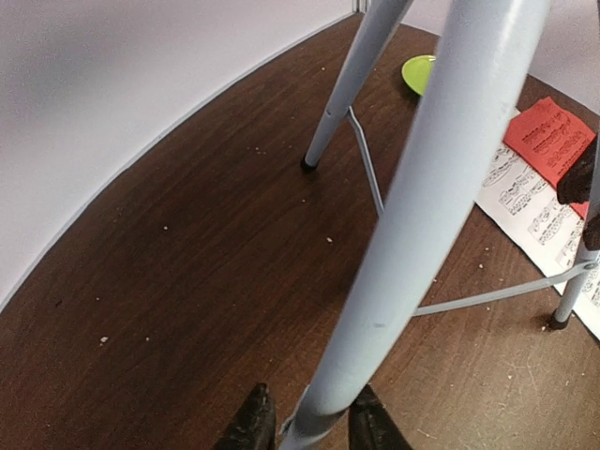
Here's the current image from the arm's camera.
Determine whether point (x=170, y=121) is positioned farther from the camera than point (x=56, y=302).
yes

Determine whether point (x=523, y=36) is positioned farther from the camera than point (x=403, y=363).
no

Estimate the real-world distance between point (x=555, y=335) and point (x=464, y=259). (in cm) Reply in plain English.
I'd say 12.4 centimetres.

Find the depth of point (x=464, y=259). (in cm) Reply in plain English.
Estimated at 28.0 centimetres.

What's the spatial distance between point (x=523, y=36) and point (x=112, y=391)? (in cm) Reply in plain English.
Roughly 34.6 centimetres in a straight line.

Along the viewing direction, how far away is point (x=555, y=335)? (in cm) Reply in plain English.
Somewhere near 23.0 centimetres.

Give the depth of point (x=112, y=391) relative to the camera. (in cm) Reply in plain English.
It's roughly 23.6 centimetres from the lens.

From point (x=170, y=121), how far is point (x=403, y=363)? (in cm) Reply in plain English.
Best guess: 44.0 centimetres.

